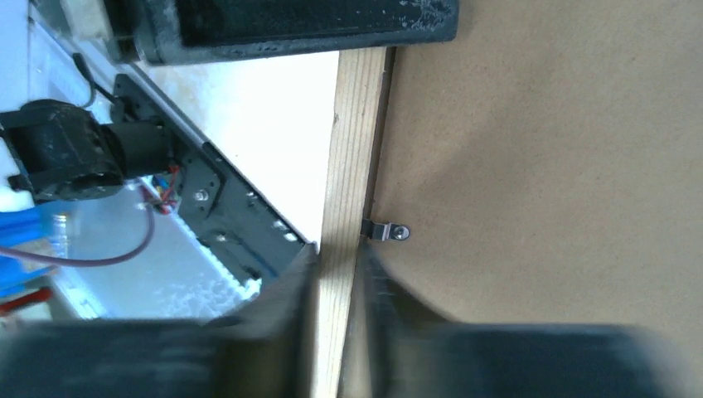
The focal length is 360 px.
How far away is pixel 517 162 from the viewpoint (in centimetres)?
24.0

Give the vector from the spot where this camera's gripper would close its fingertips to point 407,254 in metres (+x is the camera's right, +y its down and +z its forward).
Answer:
(0.051, 0.025, 0.158)

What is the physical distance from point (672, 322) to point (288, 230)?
30.8cm

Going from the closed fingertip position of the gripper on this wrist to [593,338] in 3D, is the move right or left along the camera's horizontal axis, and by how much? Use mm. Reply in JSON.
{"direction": "right", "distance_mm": 27}

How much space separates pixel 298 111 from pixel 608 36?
0.228 metres

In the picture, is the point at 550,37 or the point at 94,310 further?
the point at 94,310

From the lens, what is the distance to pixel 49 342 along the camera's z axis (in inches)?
1.26

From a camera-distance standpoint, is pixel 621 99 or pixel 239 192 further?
pixel 239 192

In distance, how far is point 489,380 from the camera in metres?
0.031

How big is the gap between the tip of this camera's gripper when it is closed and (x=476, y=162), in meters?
0.148

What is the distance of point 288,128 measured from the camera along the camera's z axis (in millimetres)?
333

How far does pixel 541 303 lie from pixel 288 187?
0.780 ft

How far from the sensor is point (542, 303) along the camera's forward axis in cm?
25.8

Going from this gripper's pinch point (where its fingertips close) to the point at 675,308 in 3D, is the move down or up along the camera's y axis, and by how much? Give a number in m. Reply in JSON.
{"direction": "down", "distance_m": 0.045}

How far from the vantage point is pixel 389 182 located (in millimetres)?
294

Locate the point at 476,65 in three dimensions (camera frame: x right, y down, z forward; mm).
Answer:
(83, -90, 237)

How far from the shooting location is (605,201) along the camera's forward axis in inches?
8.65

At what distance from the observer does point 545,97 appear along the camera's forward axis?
0.725 feet

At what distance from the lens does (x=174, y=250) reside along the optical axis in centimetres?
48.2

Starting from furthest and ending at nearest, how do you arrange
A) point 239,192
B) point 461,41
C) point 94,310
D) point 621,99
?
point 94,310
point 239,192
point 461,41
point 621,99

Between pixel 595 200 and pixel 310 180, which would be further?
pixel 310 180

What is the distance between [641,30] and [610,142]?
0.060 m

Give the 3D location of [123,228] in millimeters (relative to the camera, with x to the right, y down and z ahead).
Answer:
(-349, 41, 543)

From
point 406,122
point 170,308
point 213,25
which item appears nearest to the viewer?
point 213,25

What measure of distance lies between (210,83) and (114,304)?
48.9 cm

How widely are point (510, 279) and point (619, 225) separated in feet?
0.259

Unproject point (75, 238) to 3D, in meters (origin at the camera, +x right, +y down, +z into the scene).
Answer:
(-0.508, 0.068, 0.650)
